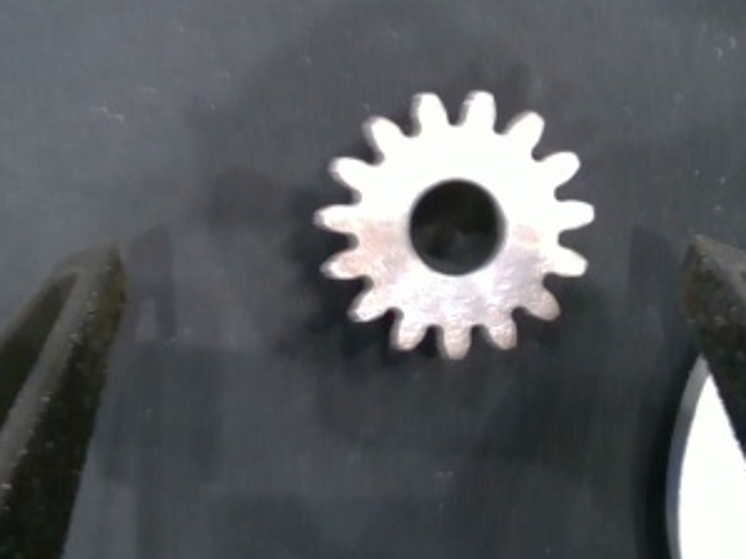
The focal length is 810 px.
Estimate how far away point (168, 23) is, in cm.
14.3
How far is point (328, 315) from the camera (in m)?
0.151
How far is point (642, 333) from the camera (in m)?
0.147
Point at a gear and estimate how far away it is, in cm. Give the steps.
Pixel: (457, 183)
Edge pixels: (437, 328), (472, 93)
Apparent size = √((472 - 437)² + (328 - 93)²) = 238 px
True size ≈ 3.8 cm
Distance from the camera = focal length · true size / apparent size = 810 · 3.8 / 238 = 12.9 cm
